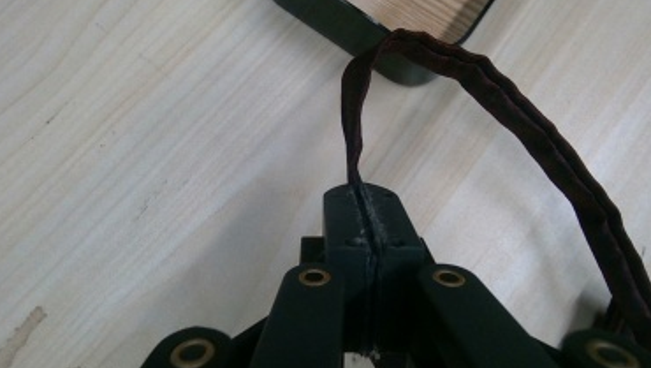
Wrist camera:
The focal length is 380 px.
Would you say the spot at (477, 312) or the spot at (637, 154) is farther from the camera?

The spot at (637, 154).

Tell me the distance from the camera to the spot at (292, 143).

Approximately 16.6 cm.

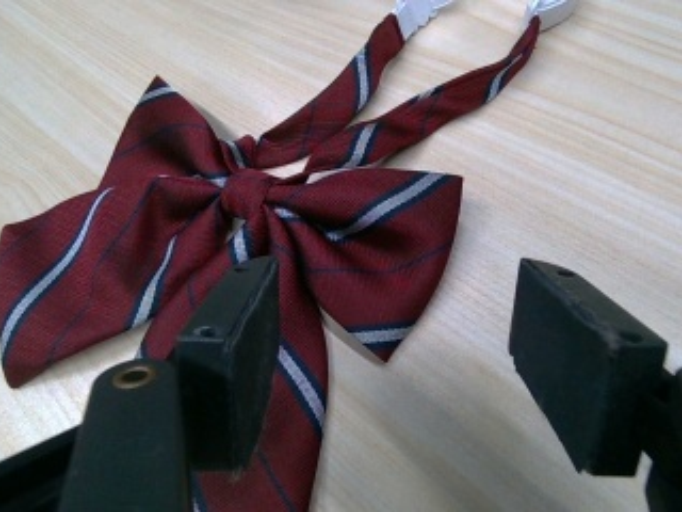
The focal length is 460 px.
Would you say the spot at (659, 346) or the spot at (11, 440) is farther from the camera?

The spot at (11, 440).

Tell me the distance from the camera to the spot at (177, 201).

Approximately 15.4 cm.

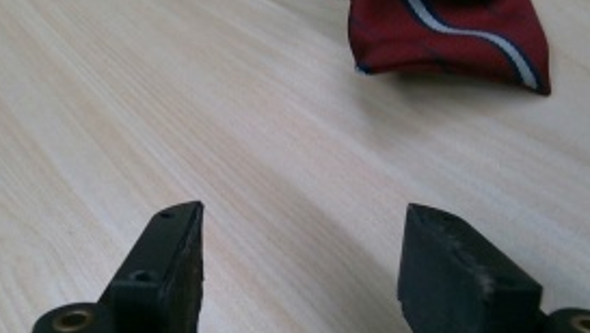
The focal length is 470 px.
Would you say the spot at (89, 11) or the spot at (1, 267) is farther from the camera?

The spot at (89, 11).

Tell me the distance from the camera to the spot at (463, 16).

Approximately 16.1 cm.

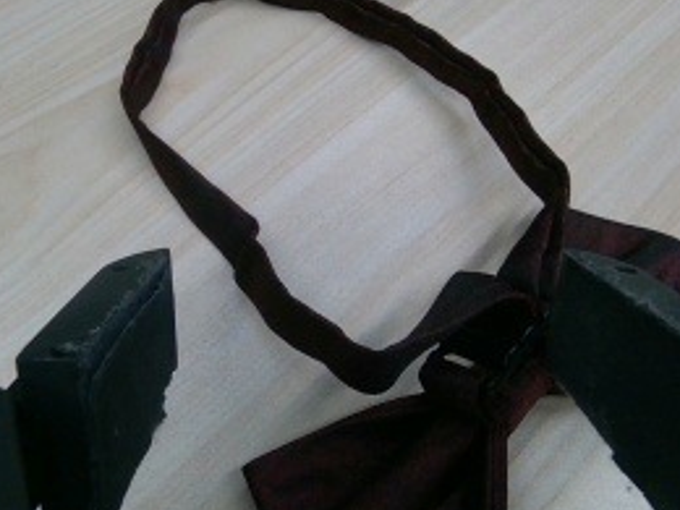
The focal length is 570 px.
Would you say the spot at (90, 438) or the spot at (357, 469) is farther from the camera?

The spot at (357, 469).

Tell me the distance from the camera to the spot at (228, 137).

Approximately 17.9 cm.

